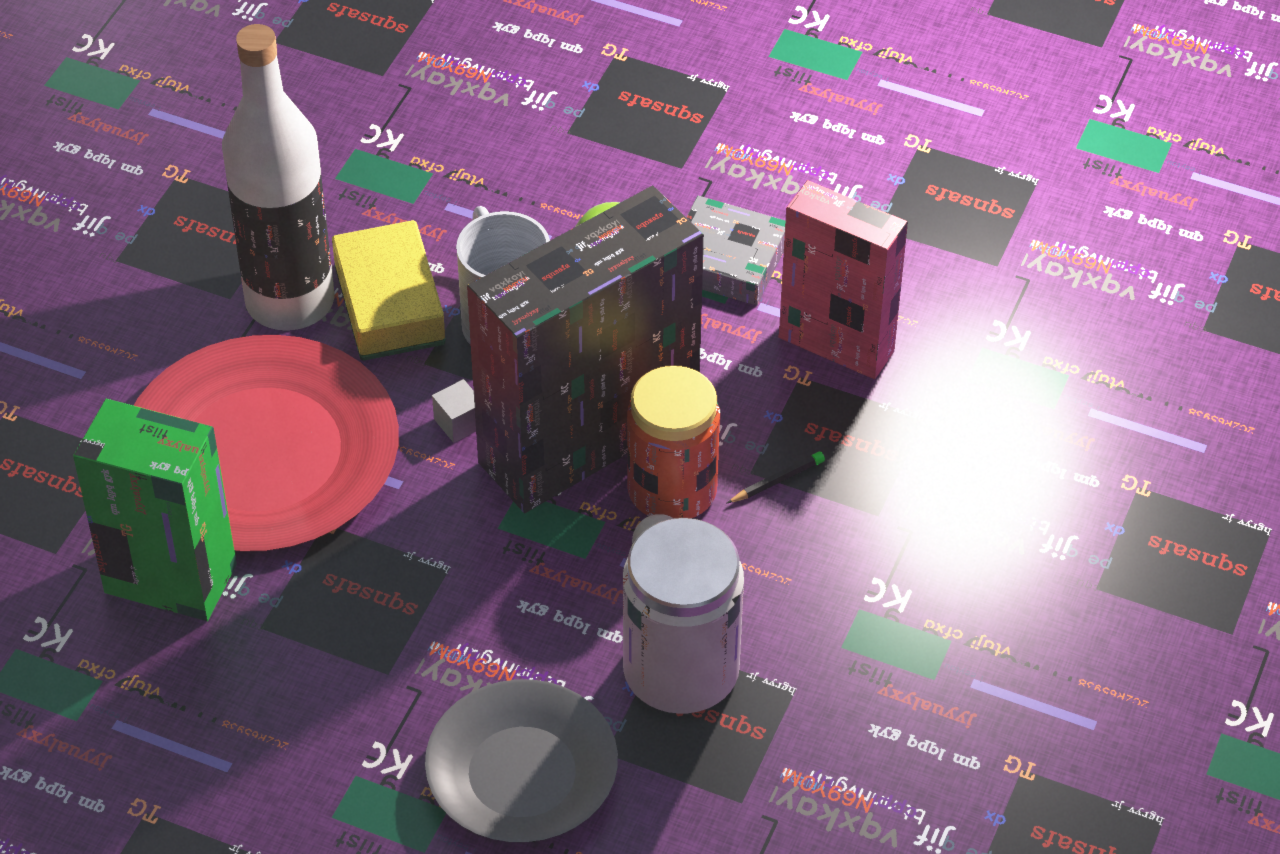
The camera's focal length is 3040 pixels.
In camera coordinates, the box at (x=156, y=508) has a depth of 227 cm.
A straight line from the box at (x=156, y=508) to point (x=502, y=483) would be 31 cm long.
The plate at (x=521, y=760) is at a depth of 228 cm.
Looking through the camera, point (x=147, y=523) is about 229 cm away.
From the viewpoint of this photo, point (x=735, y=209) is 261 cm away.
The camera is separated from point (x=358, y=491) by 243 cm.
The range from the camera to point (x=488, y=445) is 243 cm.
